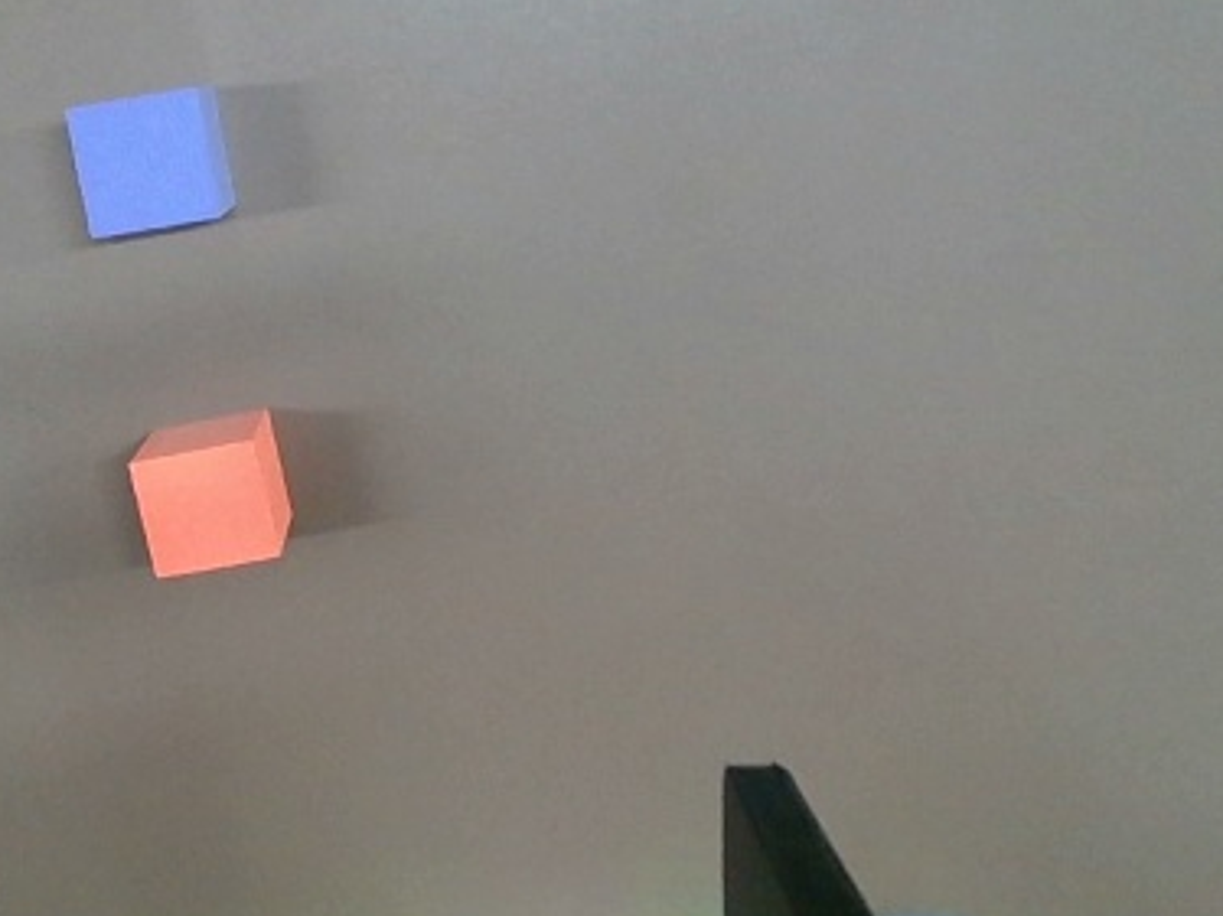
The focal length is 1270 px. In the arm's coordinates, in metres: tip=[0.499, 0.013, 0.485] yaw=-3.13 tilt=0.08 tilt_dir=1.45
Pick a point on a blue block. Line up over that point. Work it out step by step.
Blue block: at (148, 154)
Going straight down, the gripper lands at: (414, 266)
Gap right in the image ≈ -0.118 m
Gap up in the image ≈ 0.060 m
Image right, in the arm's axes = (cos(yaw), sin(yaw)) = (cos(-3.13), sin(-3.13)) = (-1.000, -0.012)
Image up, in the arm's axes = (-sin(yaw), cos(yaw)) = (0.012, -1.000)
Move = gap right × image right + gap up × image up = -0.118 × (-1.000, -0.012) + 0.060 × (0.012, -1.000) = (0.119, -0.059) m
Target = tip + move = (0.499, 0.013) + (0.119, -0.059) = (0.618, -0.046) m
Distance to move = √(0.119² + (-0.059)²) = 0.133 m
Already lined up (within 0.02 m)? 0.133 ≥ 0.02, so no
